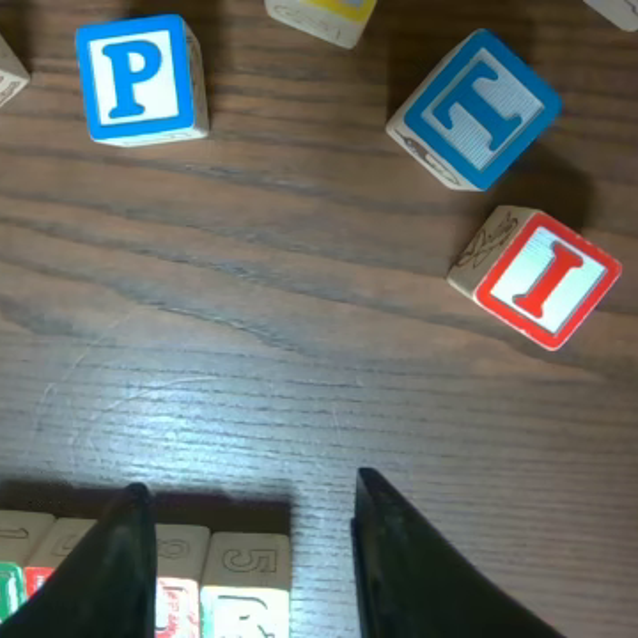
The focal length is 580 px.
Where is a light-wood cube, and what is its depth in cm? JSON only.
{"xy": [245, 596], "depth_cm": 18.8}
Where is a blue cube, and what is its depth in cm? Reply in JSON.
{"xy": [139, 54], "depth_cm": 15.3}
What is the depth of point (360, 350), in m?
0.196
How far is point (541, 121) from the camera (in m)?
0.147
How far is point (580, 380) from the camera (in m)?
0.191
